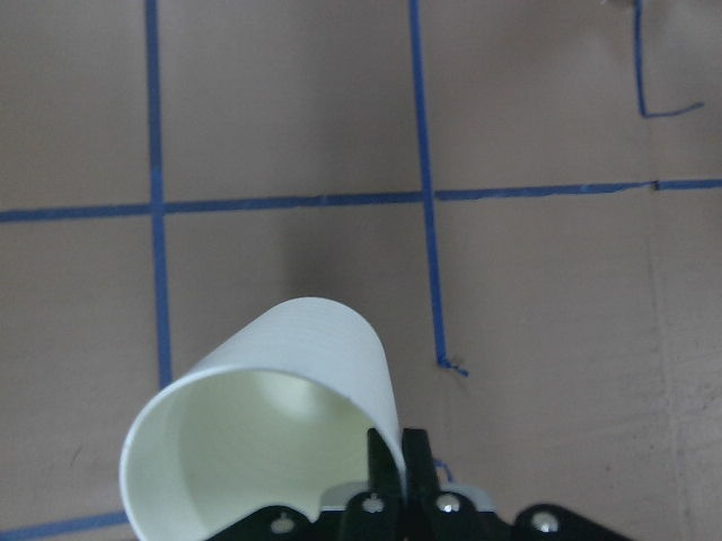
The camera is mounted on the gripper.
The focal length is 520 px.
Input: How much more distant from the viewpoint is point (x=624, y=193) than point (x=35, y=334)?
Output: The difference in camera distance, point (x=624, y=193) minus point (x=35, y=334), is 12.8 cm.
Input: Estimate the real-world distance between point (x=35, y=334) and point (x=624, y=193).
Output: In the real scene, point (x=35, y=334) and point (x=624, y=193) are separated by 55.9 cm, point to point.
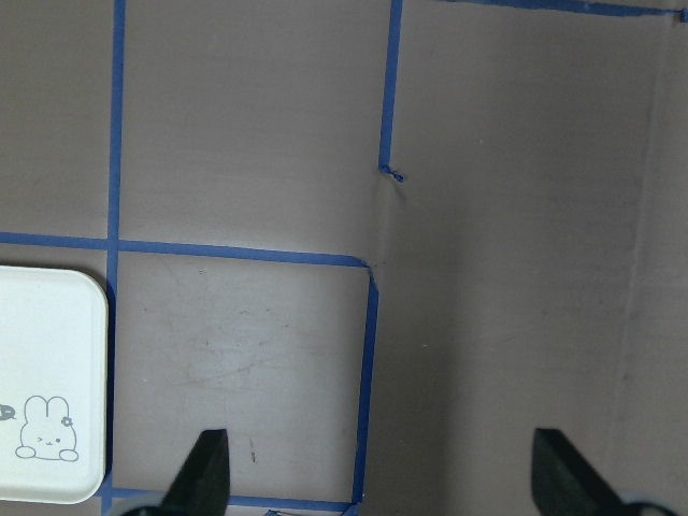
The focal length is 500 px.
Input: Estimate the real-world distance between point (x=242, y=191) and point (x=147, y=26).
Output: In the real scene, point (x=242, y=191) and point (x=147, y=26) are separated by 16.4 cm, point to point.
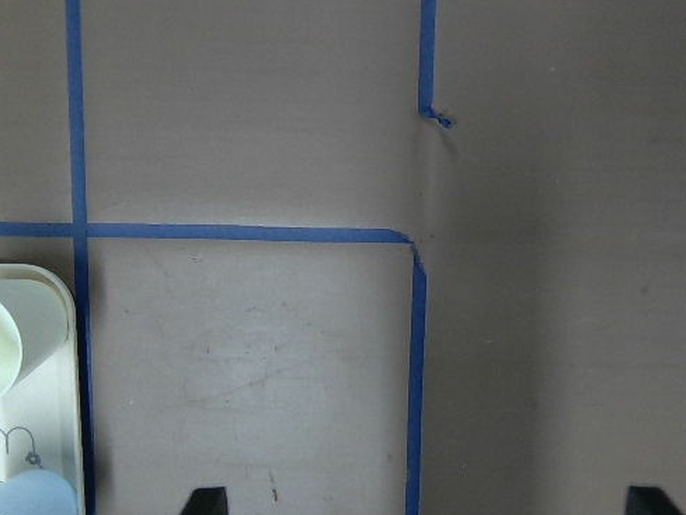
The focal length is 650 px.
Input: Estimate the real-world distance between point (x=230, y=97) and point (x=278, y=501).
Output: In the real scene, point (x=230, y=97) and point (x=278, y=501) are separated by 29.4 cm, point to point.
